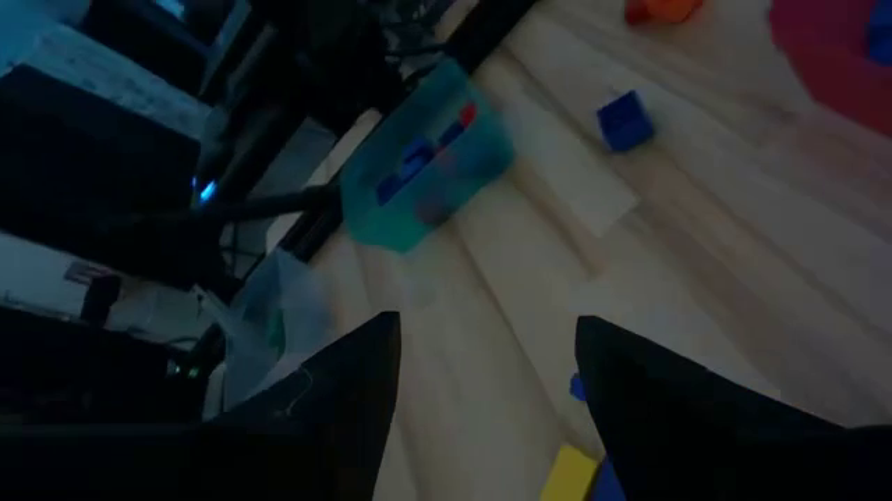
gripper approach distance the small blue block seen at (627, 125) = 0.246 m
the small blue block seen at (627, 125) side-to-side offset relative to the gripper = Right by 0.119 m
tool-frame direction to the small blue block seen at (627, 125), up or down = Up
